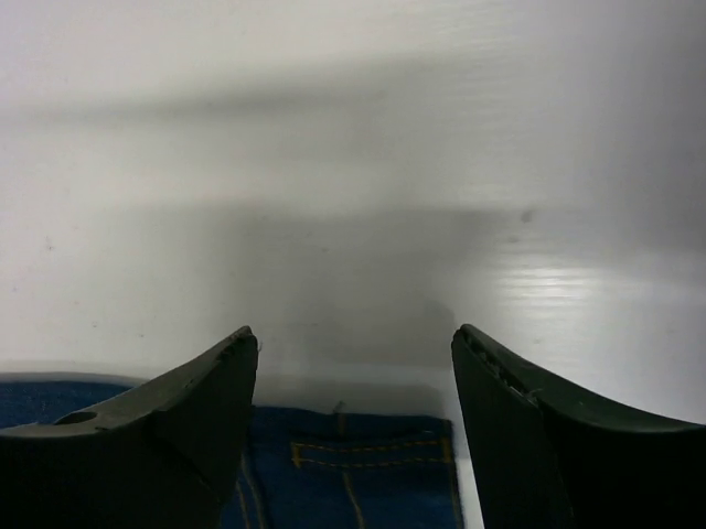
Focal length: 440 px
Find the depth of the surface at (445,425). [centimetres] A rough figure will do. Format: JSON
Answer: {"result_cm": 16}
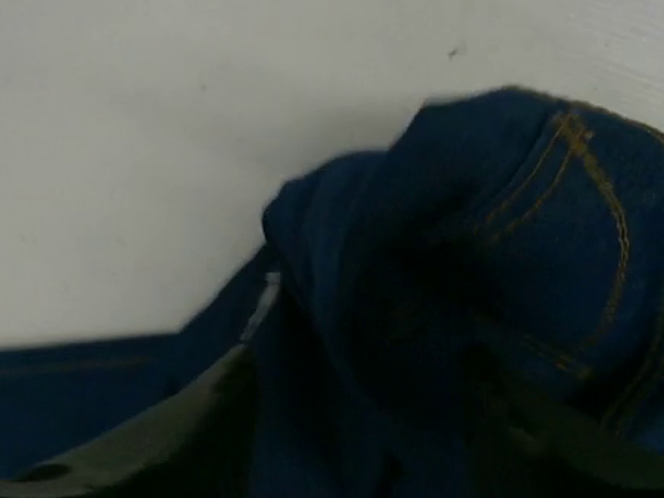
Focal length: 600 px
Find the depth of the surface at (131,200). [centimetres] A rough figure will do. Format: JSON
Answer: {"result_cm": 32}
